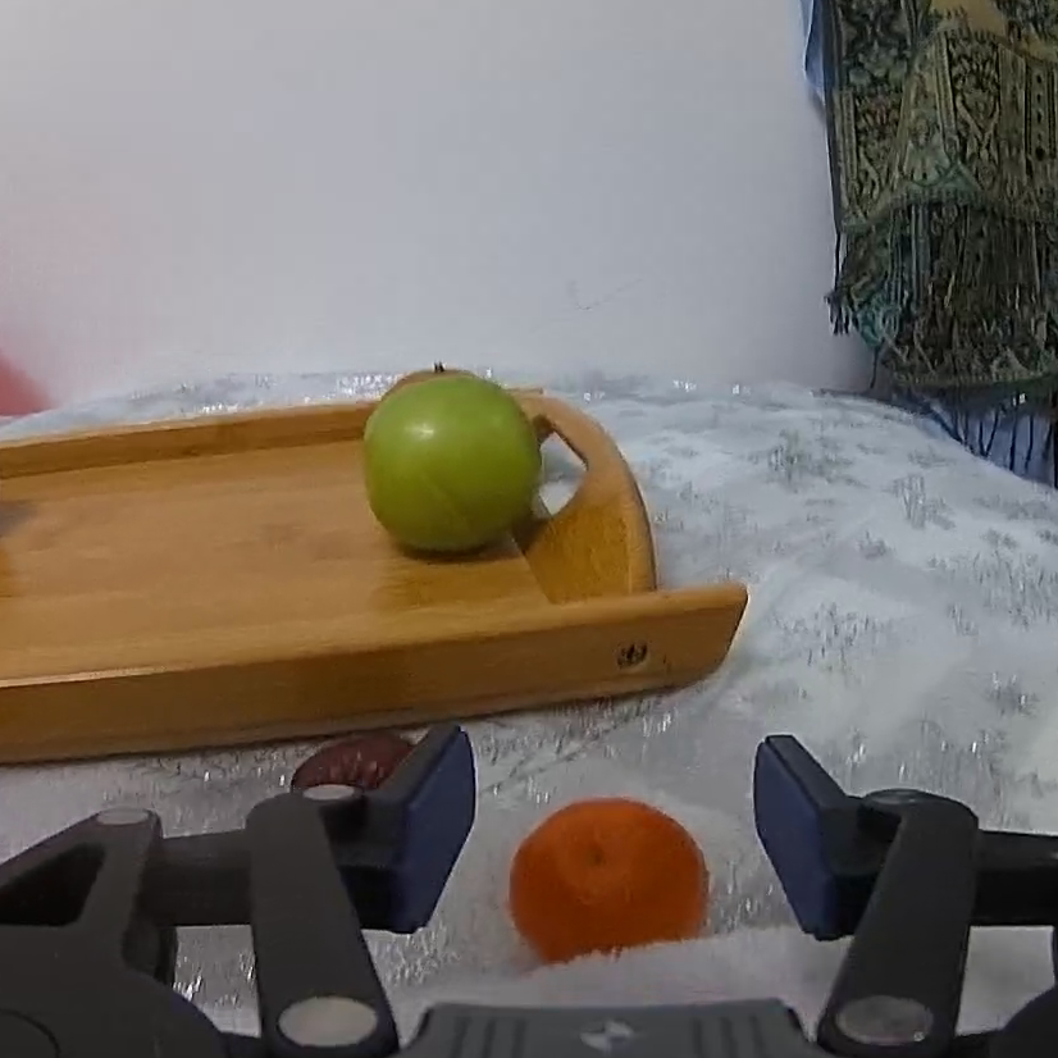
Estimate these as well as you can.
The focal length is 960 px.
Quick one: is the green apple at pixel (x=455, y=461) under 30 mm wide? no
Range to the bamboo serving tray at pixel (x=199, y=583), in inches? 11.6 in
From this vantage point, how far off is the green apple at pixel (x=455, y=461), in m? 0.290 m
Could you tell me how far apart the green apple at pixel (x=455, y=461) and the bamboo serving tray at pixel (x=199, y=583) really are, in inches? 3.8 in
